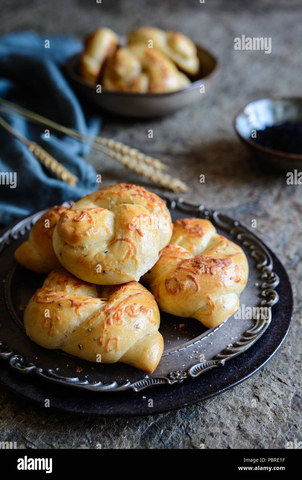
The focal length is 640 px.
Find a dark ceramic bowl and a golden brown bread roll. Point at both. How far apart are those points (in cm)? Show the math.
Dark ceramic bowl: at (145, 99), depth ≈ 68.8 cm
Golden brown bread roll: at (96, 321), depth ≈ 45.1 cm
Gap in the image plane ≈ 21.1 cm
Depth gap = 68.8 − 45.1 = 23.7 cm
Total distance = √(gap in the image plane² + depth gap²) = √(21.1² + 23.7²) = 31.7 cm
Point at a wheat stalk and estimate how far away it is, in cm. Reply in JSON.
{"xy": [148, 172], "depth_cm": 63.7}
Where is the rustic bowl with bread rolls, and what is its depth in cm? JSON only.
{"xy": [141, 71], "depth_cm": 69.1}
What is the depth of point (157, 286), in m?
0.481
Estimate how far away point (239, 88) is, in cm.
83.1
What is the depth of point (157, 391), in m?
0.449
